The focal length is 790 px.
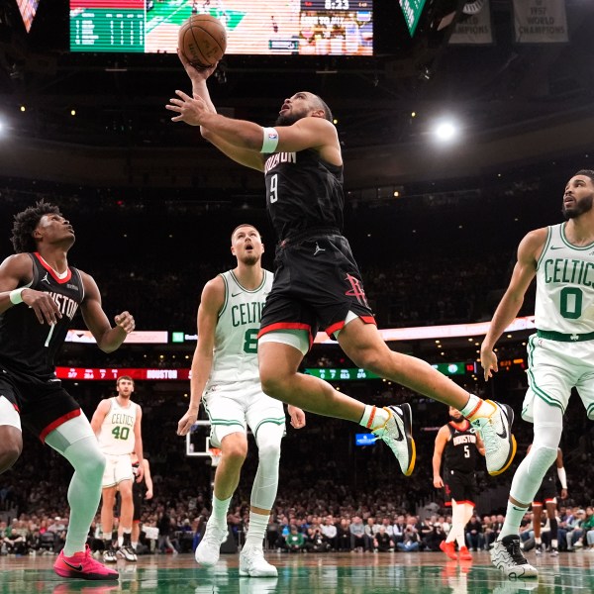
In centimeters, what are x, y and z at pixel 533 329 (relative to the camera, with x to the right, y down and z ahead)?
(888, 121, 2977)

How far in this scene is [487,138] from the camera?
31953mm

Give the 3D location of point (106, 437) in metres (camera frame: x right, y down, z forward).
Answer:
(-2.68, 1.97, 11.12)

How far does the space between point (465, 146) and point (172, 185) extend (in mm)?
12302

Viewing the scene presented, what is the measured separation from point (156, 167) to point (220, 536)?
28.1 metres

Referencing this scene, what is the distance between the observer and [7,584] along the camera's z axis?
5023 mm

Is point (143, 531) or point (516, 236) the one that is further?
point (516, 236)

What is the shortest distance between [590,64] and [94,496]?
2561 centimetres

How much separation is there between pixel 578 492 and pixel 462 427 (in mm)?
15881

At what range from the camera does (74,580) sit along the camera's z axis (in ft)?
17.6

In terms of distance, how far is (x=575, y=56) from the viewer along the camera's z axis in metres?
26.5

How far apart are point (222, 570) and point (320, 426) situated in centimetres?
2870

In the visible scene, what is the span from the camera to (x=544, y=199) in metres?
32.9

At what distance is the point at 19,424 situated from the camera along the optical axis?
16.2 ft

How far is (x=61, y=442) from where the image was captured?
17.5 ft

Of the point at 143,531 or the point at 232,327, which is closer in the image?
the point at 232,327

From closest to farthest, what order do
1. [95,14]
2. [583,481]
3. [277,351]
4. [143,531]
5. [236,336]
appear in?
[277,351] < [236,336] < [95,14] < [143,531] < [583,481]

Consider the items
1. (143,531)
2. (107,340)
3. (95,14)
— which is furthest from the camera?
(143,531)

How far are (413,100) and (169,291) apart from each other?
15.5m

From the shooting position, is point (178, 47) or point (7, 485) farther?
point (7, 485)

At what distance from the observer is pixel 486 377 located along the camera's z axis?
6184 millimetres

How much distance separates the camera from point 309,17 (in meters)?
17.6

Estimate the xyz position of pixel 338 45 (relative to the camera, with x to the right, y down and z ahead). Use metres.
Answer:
(0.94, -5.75, 18.06)
